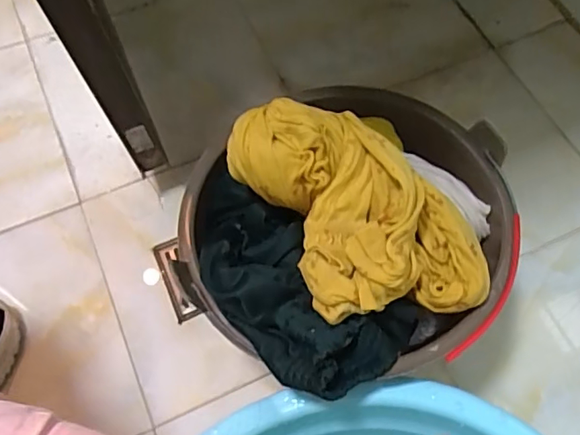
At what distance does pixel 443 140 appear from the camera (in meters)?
0.480

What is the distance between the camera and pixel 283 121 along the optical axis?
1.265 ft

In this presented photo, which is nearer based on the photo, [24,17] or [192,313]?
[192,313]

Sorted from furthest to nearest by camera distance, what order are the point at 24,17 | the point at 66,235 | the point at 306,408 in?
1. the point at 24,17
2. the point at 66,235
3. the point at 306,408

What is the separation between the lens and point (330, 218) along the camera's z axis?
1.276 feet

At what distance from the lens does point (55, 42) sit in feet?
2.666

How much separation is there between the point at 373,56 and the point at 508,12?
189 millimetres

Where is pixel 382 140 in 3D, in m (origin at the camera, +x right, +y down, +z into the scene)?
(0.068, -0.054, 0.388)

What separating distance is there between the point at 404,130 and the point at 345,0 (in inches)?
14.65

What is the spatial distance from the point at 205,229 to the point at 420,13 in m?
0.507

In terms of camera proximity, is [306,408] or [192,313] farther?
[192,313]

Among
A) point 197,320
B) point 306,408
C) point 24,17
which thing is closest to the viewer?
point 306,408

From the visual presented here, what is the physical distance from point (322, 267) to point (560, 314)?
1.094 feet

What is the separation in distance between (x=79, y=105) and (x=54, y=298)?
0.912ft

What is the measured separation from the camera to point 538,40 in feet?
2.335

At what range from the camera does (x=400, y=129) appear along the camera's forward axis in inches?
19.96

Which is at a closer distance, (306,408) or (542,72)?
(306,408)

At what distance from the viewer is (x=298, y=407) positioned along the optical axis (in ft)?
1.289

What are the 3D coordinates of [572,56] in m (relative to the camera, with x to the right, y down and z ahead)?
(0.366, -0.207, 0.676)

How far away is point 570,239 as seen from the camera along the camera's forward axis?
587 mm

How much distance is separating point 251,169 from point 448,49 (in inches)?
18.55

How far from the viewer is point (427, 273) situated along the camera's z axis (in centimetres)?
40.0

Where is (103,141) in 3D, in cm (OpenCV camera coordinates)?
(-23.2, -9.3, 72.5)
